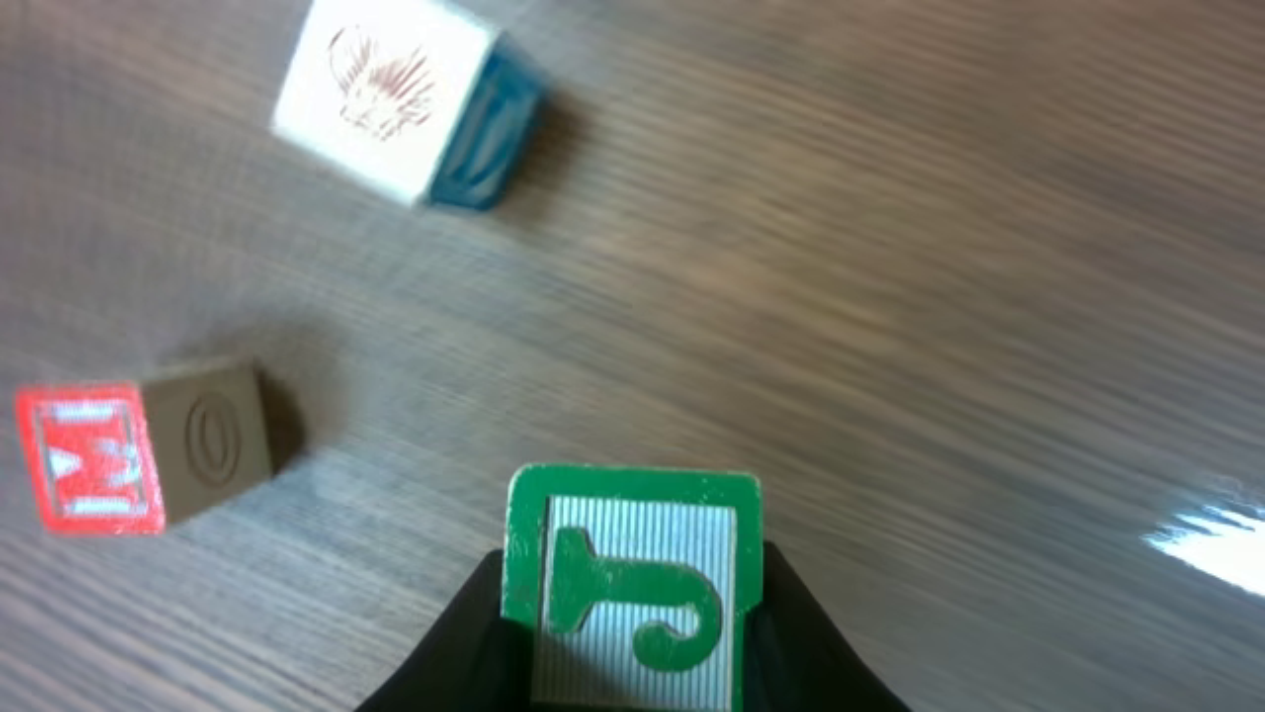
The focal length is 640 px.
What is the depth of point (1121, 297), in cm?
11.9
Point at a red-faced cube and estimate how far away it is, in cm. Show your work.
Pixel: (147, 447)
Opposite edges: (136, 381), (155, 532)
Size in pixels = √((155 - 136)² + (532 - 381)²) = 152 px
True size ≈ 3.0 cm
Depth = focal length × true size / size in pixels = 640 × 3.0 / 152 = 12.6 cm
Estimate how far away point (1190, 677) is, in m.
0.127
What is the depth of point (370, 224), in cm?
14.0
